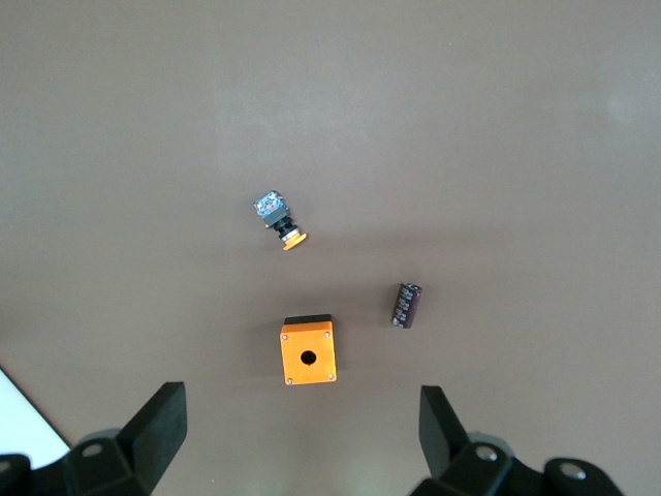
Operator: Advance the TCP 30 cm along its approach direction: would it remain short of the orange cube seen at <308, 352>?
1. Yes
2. No
Robot: 1
